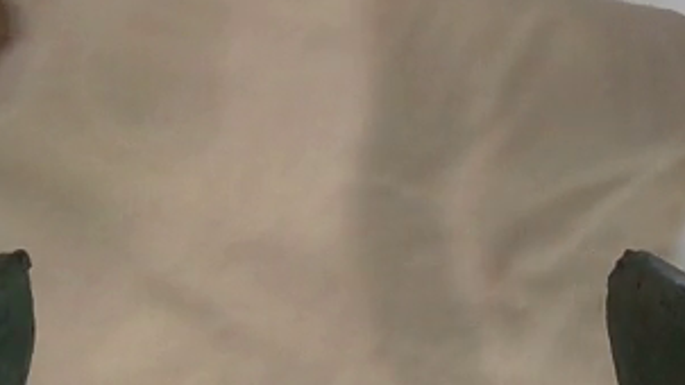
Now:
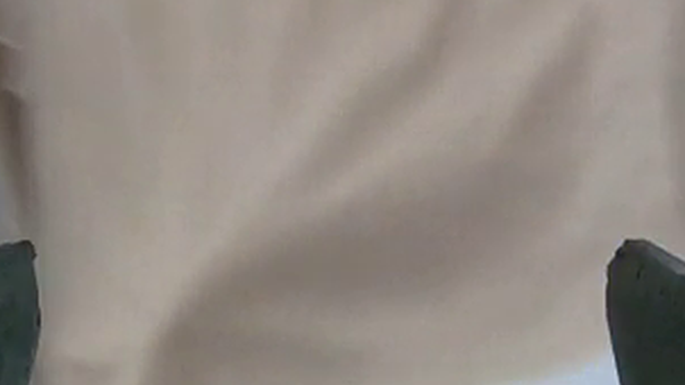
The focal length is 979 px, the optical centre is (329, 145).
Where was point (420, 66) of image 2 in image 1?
out of view
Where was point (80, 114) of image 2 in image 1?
out of view
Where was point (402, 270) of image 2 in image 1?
out of view
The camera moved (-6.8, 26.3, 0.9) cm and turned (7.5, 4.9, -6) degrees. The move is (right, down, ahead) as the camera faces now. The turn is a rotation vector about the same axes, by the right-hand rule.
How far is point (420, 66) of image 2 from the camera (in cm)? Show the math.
Same point in image 1: out of view, so can't triangulate
Estimated depth ≈ 24.9 cm
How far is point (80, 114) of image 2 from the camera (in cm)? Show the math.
Same point in image 1: out of view, so can't triangulate
Estimated depth ≈ 20.0 cm
